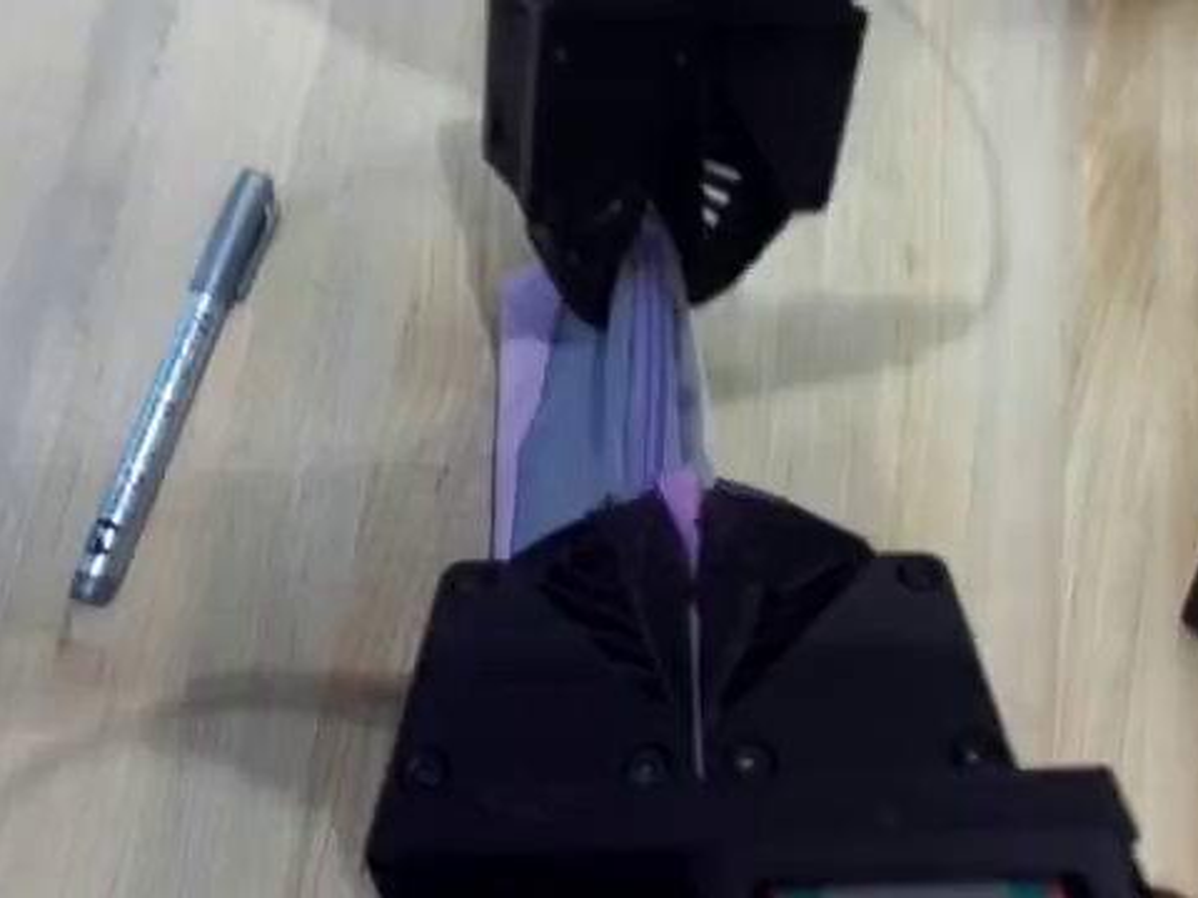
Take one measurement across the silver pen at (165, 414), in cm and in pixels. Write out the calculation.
Actual size ≈ 14.3 cm
Opposite edges: (87, 603), (266, 175)
Size in pixels = √((266 − 87)² + (603 − 175)²) = 464 px
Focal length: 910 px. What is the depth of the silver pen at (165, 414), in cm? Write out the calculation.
Depth = focal length × actual size / size in pixels = 910 × 14.3 / 464 = 28.0 cm
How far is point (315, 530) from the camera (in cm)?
29.4
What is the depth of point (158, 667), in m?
0.274
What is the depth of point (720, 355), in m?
0.347
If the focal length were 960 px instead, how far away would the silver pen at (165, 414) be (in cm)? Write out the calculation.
Depth = focal length × actual size / size in pixels = 960 × 14.3 / 464 = 29.6 cm
